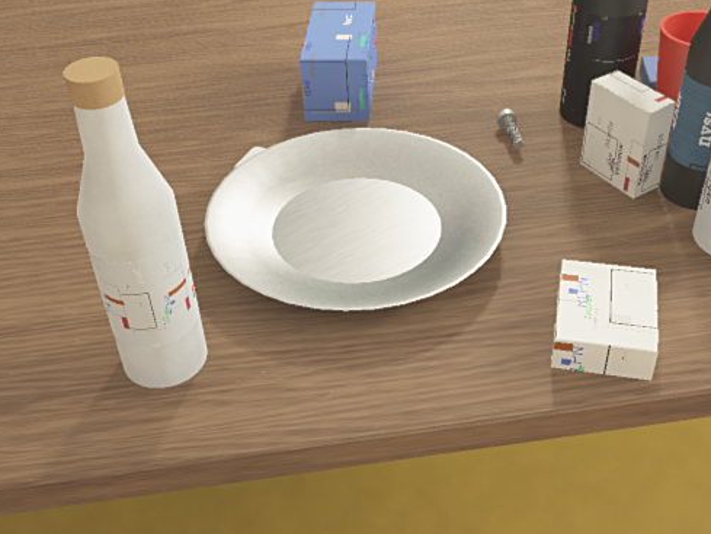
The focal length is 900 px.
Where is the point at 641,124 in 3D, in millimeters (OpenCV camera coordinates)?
(235, -117, 735)

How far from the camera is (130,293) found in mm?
577

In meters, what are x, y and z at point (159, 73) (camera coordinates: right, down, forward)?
(-0.213, -0.210, 0.987)

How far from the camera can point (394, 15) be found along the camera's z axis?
1.074 m

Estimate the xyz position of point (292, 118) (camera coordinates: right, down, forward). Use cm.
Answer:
(-6.2, -14.8, 90.4)

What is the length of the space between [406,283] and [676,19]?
0.366m

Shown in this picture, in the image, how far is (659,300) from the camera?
68.0 cm

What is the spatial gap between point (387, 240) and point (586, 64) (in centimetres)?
26.2

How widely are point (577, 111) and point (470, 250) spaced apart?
23.8 cm

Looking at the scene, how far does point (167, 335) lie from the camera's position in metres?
0.607

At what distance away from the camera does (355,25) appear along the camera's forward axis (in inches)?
35.63

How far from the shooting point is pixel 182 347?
2.036 feet

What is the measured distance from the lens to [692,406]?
2.028ft

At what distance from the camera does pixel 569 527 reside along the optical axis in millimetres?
1534

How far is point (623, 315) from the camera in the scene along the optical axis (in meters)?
0.628
